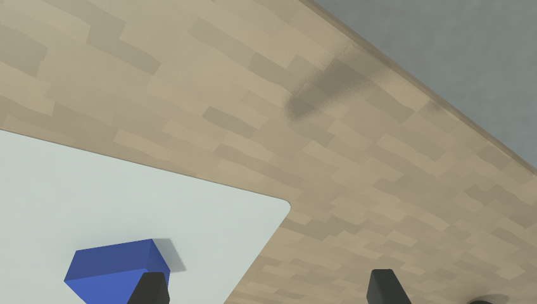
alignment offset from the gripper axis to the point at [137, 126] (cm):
left 8 and up 2
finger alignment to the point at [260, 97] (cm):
left 0 and up 3
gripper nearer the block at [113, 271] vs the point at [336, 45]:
point at [336, 45]
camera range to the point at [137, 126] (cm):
19
